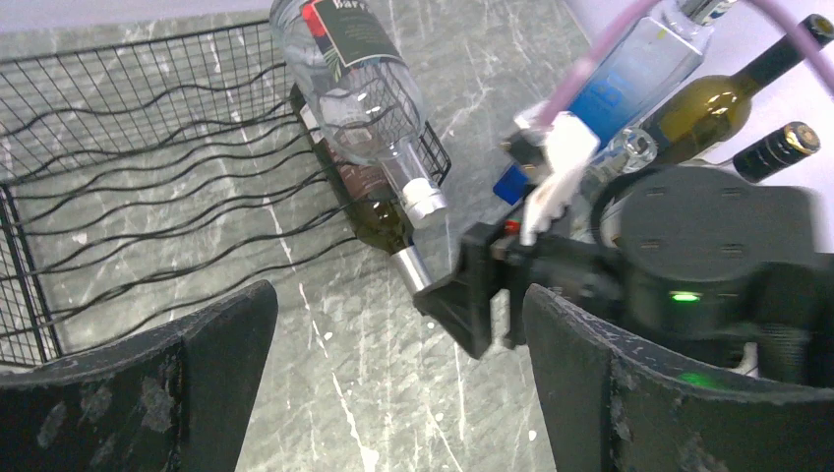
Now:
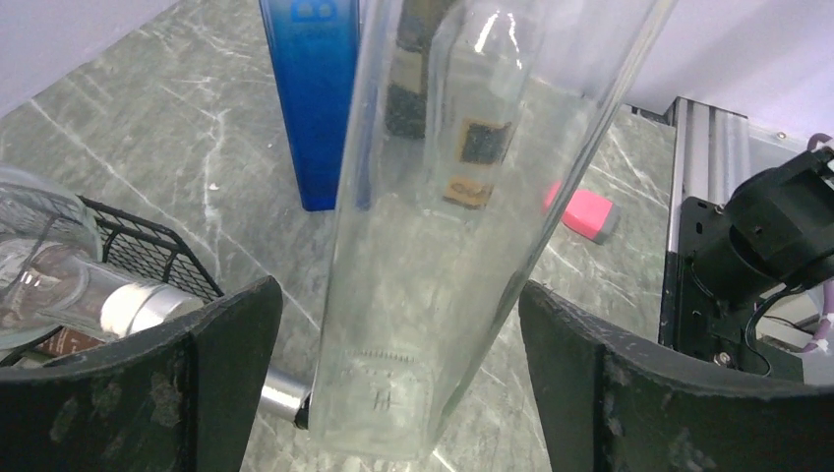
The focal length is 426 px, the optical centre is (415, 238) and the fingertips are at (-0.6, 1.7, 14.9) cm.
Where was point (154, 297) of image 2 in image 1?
[436, 196]
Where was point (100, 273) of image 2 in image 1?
[415, 163]
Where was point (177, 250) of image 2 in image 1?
[439, 170]
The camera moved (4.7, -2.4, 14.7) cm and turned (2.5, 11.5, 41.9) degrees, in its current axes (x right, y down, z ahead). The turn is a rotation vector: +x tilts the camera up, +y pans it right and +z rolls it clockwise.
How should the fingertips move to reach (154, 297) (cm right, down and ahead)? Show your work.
Match in image 1: (436, 196)
Lens distortion: small
With the camera's turn undone = (436, 196) rotated by (-2.5, -11.5, -41.9) degrees = (330, 240)
Shift in x = 330 - 154 = 176 px
Pixels from centre = 330 - 415 = -85 px
Depth = (focal length * move right - pixels from centre * move ahead) / shift = (426 * 4.7 - (-85) * 14.7) / 176 = (2002.2 - (-1249.5)) / 176 = 3251.7 / 176 = 18.5 cm
Right of the camera ~ -11.5 cm
Down from the camera ~ 2.6 cm
From the fingertips = (right, down, depth) - fingertips = (-11.5, 2.6, 18.5) - (-0.6, 1.7, 14.9) = (-10.9, 0.9, 3.6) cm
Would closing now pinch that exact spot? no
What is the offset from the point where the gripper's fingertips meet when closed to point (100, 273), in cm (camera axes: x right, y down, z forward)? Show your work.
Match in image 1: (415, 163)
Lens distortion: small
With the camera's turn undone = (415, 163) rotated by (-2.5, -11.5, -41.9) degrees = (291, 229)
Shift in x = 291 - 100 = 191 px
Pixels from centre = 291 - 415 = -124 px
Depth = (focal length * move right - pixels from centre * move ahead) / shift = (426 * 4.7 - (-124) * 14.7) / 191 = (2002.2 - (-1822.8)) / 191 = 3825 / 191 = 20.0 cm
Right of the camera ~ -15.0 cm
Down from the camera ~ 1.7 cm
From the fingertips = (right, down, depth) - fingertips = (-15.0, 1.7, 20.0) - (-0.6, 1.7, 14.9) = (-14.4, 0.0, 5.1) cm
Would closing now pinch that exact spot? no
